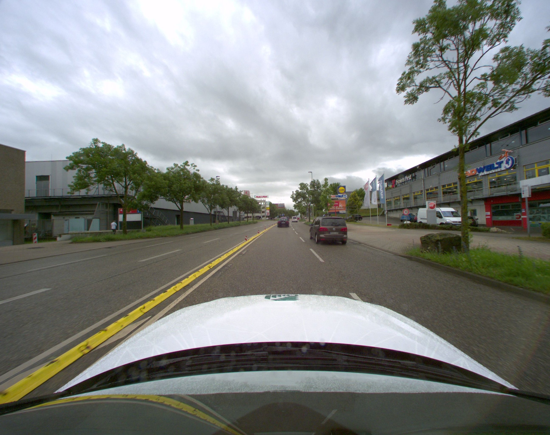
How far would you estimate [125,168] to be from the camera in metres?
18.5

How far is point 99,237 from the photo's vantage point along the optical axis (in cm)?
1697

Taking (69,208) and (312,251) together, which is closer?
(312,251)

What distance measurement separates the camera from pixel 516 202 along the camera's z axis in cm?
2441

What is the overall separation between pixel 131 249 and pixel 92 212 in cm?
2496

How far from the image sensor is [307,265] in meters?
6.39

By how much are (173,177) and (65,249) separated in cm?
1508

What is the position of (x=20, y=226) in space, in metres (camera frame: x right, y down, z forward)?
(-28.03, 1.06, 22.36)

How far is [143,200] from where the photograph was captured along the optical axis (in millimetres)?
24825

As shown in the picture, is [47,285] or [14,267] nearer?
[47,285]

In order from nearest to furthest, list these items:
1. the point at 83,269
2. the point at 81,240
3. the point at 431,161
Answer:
the point at 83,269
the point at 81,240
the point at 431,161

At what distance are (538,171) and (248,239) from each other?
104 feet

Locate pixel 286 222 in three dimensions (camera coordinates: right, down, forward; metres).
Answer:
(1.17, 0.97, 30.90)

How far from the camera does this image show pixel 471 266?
533 cm

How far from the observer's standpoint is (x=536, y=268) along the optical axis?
4497 mm

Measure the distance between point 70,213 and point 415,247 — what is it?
41125 mm

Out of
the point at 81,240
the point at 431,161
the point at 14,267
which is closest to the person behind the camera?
the point at 14,267

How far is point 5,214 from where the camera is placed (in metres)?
19.8

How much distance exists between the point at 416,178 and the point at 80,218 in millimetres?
59944

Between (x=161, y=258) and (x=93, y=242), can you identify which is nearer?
(x=161, y=258)

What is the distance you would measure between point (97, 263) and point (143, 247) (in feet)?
16.2

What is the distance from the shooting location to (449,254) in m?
6.26

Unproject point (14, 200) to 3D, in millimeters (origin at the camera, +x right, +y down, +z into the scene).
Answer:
(-28115, -1618, 21859)
